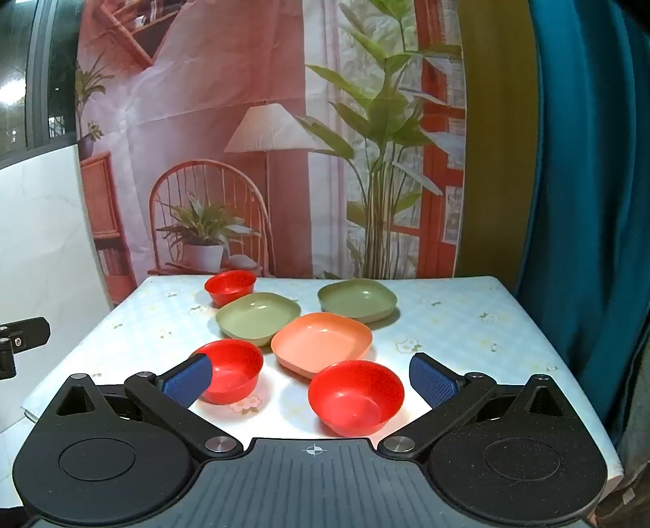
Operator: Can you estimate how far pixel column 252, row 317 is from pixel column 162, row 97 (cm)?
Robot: My estimate is 70.2 centimetres.
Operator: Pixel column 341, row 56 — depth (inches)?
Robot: Pixel column 341, row 56 sits about 23.3 inches away.
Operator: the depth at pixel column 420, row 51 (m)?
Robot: Around 0.546 metres.
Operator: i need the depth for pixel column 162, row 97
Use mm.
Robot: The depth is 704 millimetres.
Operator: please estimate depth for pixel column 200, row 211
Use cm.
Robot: Maybe 84.6 centimetres.
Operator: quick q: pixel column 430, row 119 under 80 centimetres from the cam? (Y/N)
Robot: Y
